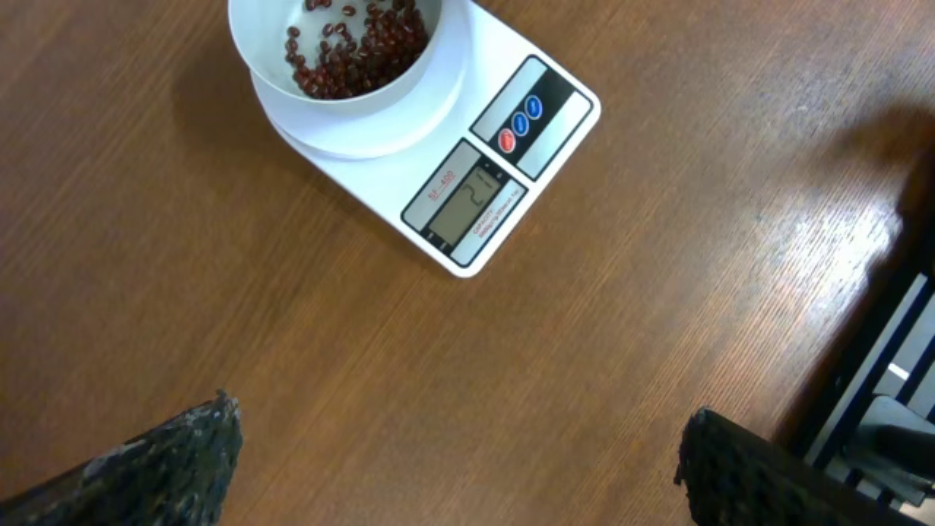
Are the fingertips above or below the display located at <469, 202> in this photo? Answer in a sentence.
The fingertips appear below the display located at <469, 202> in the photo.
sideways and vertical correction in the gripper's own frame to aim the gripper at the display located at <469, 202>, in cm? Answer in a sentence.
You'd move 0.1 centimetres right and 2.9 centimetres down.
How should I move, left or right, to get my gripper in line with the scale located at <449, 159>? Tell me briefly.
Going by the photo, left.
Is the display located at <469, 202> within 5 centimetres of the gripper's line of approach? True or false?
True.
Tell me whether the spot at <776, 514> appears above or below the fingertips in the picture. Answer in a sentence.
The spot at <776, 514> appears below the fingertips in the picture.
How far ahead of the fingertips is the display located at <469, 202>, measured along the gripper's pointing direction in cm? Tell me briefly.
22.7 centimetres from the fingertips.
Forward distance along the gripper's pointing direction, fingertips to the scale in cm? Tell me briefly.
Still 23.9 centimetres.
